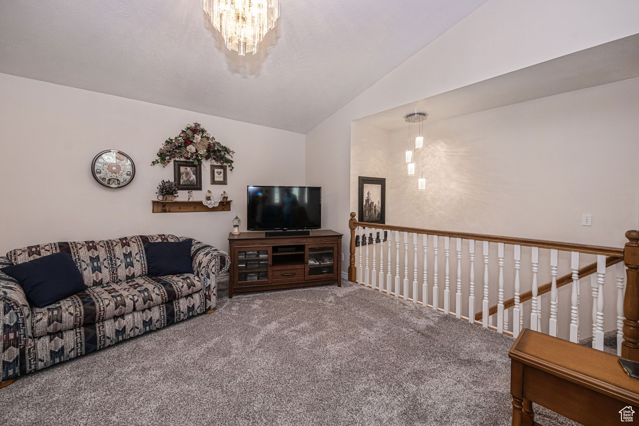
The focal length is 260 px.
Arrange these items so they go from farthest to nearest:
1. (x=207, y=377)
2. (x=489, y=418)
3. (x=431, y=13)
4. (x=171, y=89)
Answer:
(x=171, y=89) → (x=431, y=13) → (x=207, y=377) → (x=489, y=418)

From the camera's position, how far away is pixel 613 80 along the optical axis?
250 centimetres

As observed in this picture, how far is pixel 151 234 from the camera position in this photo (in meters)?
3.39

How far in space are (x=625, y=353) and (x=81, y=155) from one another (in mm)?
5190

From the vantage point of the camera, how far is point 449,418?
4.68 feet

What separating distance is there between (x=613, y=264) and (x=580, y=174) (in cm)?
133

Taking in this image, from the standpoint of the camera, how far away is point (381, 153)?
4293 mm

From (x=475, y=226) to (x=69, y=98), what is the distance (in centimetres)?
520

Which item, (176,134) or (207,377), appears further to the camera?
(176,134)

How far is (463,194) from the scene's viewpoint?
3666 millimetres

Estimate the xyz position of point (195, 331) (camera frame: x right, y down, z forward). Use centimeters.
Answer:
(-115, 109, 238)

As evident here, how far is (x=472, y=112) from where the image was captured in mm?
3465

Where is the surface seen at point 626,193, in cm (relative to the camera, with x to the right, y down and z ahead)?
(298, -19, 250)

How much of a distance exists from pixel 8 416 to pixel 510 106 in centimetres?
508

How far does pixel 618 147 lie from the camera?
2.54 m

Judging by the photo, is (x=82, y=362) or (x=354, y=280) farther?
(x=354, y=280)

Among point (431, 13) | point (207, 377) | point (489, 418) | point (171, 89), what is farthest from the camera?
point (171, 89)

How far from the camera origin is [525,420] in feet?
3.75

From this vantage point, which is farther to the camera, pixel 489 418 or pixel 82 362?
pixel 82 362

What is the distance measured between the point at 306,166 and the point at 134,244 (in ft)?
9.48

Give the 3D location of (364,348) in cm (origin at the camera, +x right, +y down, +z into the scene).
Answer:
(36, 110, 208)

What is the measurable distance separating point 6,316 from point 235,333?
1.48 meters

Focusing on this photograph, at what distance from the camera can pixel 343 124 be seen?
155 inches
